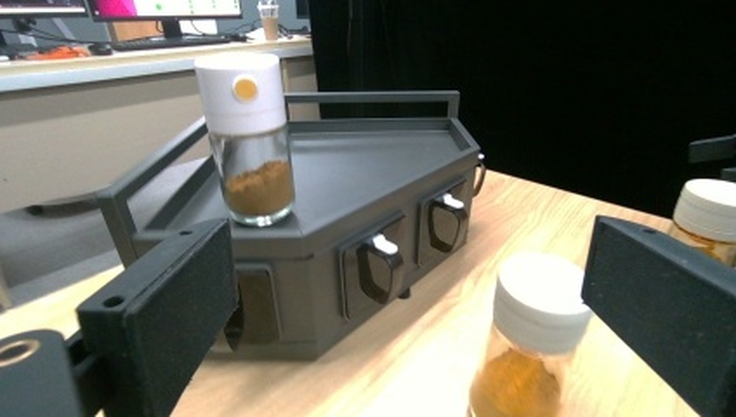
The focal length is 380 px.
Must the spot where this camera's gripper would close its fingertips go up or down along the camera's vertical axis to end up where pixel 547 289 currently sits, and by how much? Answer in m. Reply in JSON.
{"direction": "down", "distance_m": 0.036}

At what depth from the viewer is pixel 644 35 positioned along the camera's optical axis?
34.01 inches

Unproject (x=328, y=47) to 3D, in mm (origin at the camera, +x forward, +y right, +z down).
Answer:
(1607, -168, -690)

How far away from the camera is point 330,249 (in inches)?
10.90

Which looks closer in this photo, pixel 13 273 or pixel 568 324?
pixel 568 324

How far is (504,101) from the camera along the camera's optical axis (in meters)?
1.18

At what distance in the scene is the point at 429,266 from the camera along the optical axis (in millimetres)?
419

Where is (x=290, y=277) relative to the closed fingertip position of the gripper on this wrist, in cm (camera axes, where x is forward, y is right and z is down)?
(15.6, -6.5, 4.1)

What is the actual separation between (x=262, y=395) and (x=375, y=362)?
0.09m

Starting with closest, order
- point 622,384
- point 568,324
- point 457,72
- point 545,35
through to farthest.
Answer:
point 568,324 < point 622,384 < point 545,35 < point 457,72

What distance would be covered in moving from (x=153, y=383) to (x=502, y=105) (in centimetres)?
127.1

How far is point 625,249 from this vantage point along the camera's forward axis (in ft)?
0.28

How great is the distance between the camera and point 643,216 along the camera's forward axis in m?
0.55

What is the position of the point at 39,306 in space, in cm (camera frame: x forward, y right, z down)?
(38.3, -33.7, 10.0)

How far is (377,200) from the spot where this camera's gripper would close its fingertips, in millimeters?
183

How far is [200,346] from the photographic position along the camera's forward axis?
8.0 centimetres

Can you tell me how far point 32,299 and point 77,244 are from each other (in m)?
0.36

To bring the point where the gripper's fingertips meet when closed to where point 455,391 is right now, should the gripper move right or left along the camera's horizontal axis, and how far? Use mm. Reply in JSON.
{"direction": "right", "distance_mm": 58}

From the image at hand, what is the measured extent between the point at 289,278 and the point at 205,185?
173 mm

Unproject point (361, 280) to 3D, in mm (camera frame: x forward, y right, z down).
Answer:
(314, -5, 59)

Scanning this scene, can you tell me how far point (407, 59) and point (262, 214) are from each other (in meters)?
1.34

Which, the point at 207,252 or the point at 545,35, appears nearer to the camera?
the point at 207,252

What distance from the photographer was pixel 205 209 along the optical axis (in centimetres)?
33.9

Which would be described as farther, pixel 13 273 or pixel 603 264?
pixel 13 273

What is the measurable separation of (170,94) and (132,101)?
132mm

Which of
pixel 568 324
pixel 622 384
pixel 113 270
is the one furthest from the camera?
pixel 113 270

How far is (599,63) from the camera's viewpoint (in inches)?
37.33
